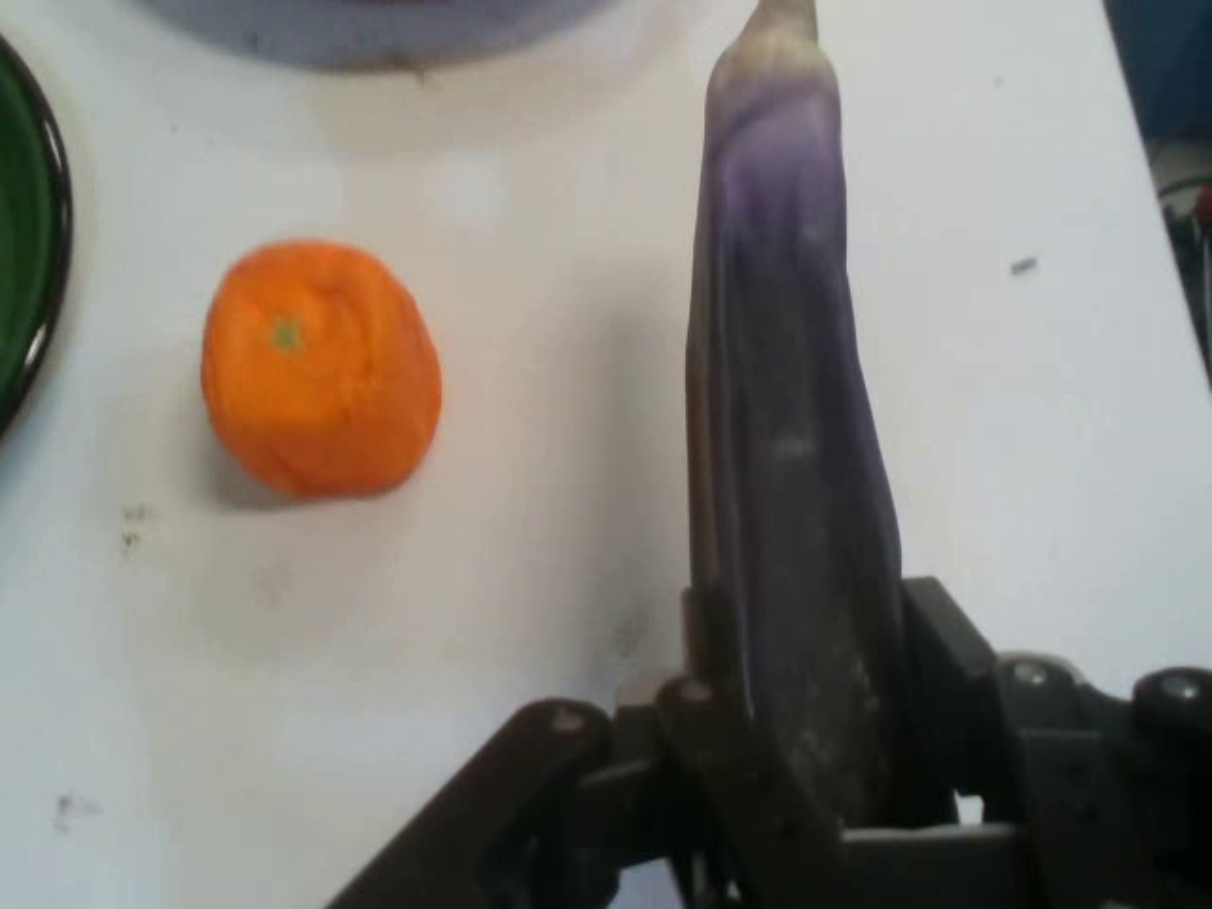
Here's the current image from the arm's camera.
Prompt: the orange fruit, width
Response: 6.6 centimetres

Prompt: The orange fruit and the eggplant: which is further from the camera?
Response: The orange fruit

